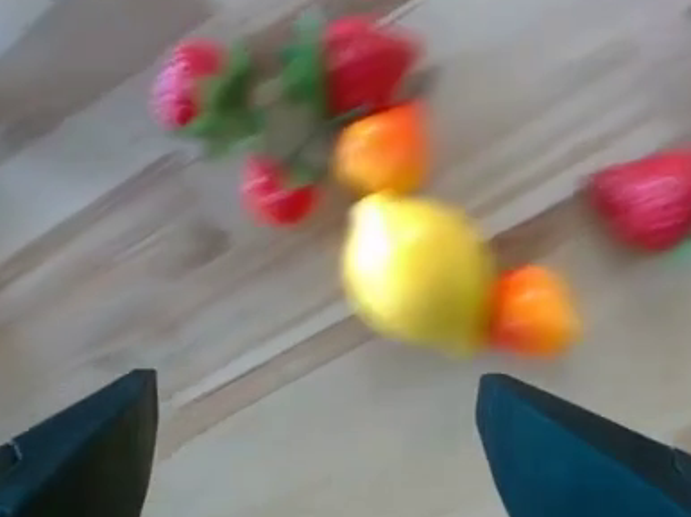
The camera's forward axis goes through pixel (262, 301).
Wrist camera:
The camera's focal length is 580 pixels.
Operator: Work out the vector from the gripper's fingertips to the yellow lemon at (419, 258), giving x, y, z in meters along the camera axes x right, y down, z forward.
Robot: 0.038, -0.032, 0.068
